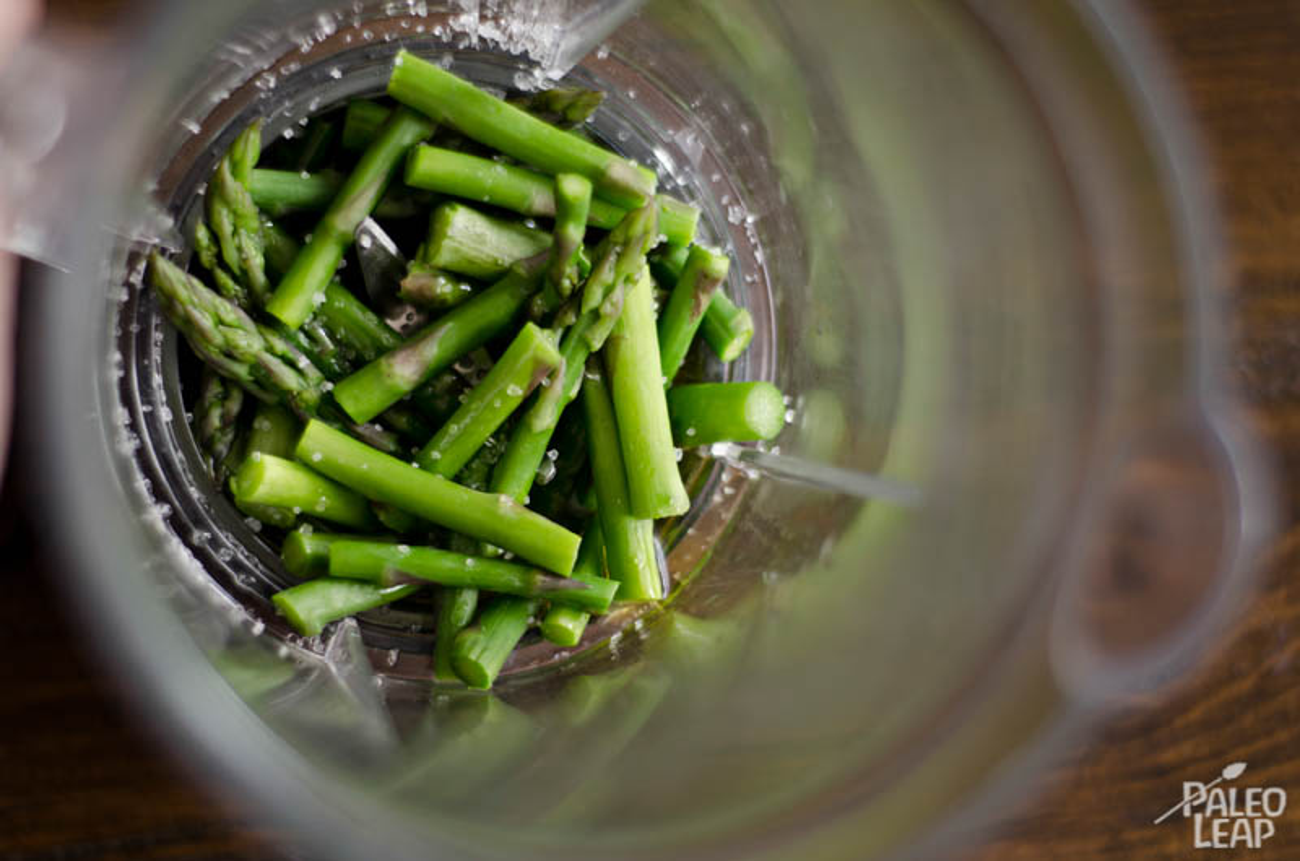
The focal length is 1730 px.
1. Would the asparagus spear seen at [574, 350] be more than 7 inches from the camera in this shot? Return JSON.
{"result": true}
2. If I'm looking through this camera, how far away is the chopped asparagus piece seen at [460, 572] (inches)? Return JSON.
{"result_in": 9.2}
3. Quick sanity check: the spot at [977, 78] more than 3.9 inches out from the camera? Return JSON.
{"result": true}
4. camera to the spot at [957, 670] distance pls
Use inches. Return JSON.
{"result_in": 8.2}
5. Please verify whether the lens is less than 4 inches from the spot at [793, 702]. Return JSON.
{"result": false}
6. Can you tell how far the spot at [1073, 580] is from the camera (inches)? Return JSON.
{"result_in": 8.2}
